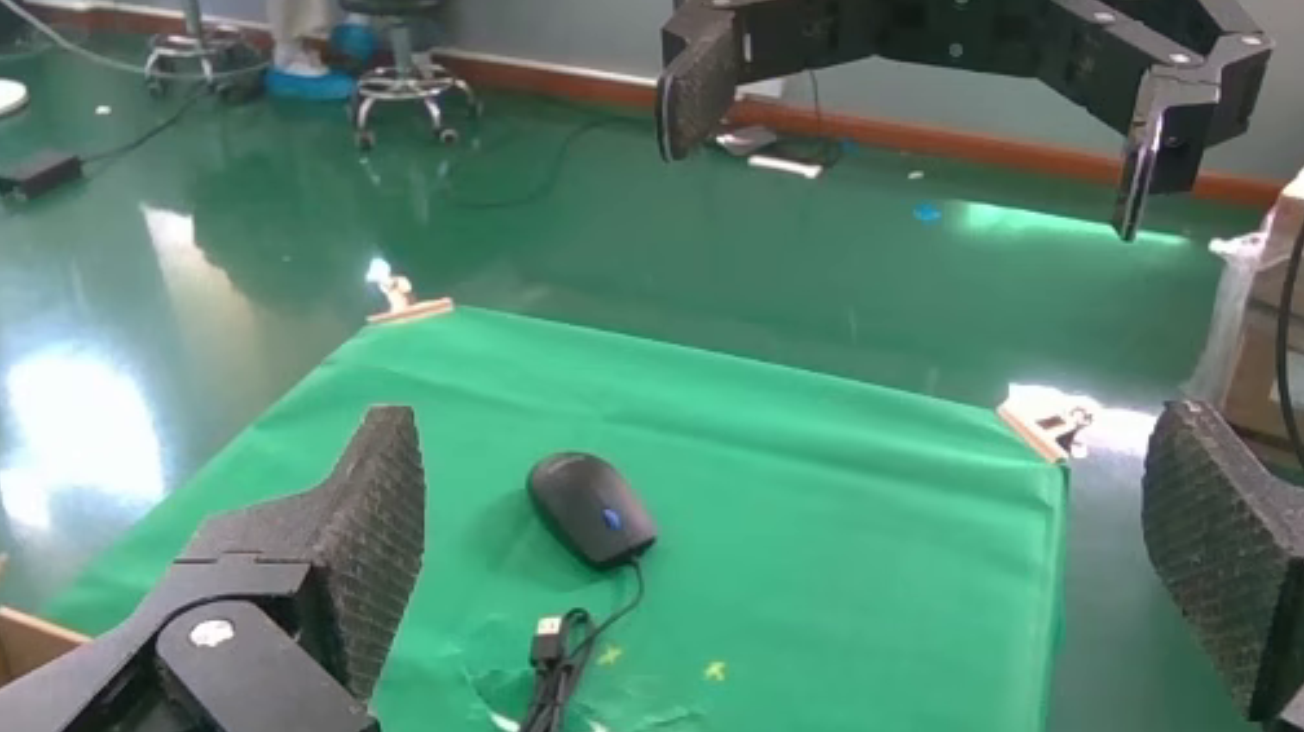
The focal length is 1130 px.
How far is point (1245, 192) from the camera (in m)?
2.843
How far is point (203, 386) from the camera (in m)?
2.240
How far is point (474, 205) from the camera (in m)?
2.987
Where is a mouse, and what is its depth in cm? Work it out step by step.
Pixel: (588, 505)
Opposite edges: (542, 458), (639, 555)
Span in pixels = sqrt((639 - 542)^2 + (555 - 458)^2) = 137 px
True span: about 9.2 cm
Depth = focal length * true span / span in pixels = 1130 * 9.2 / 137 = 75.9 cm
